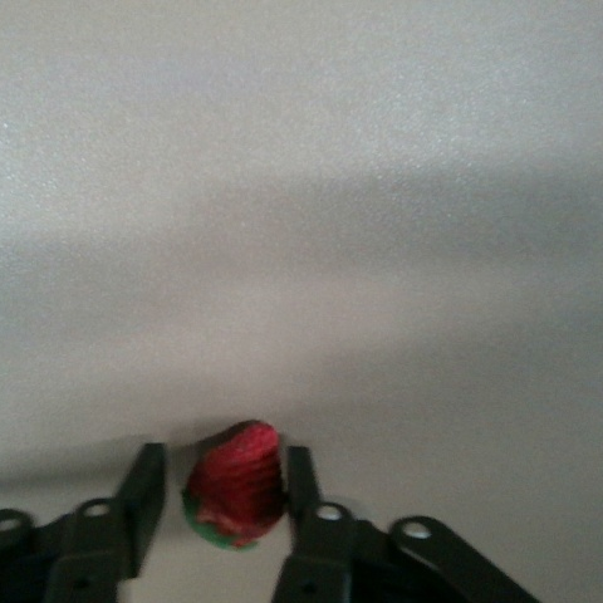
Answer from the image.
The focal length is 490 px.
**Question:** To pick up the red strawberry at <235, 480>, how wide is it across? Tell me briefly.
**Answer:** The red strawberry at <235, 480> is approximately 3.0 cm in width.

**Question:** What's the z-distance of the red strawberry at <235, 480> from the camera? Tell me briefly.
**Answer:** From the viewpoint of this photo, the red strawberry at <235, 480> is 14.6 cm away.

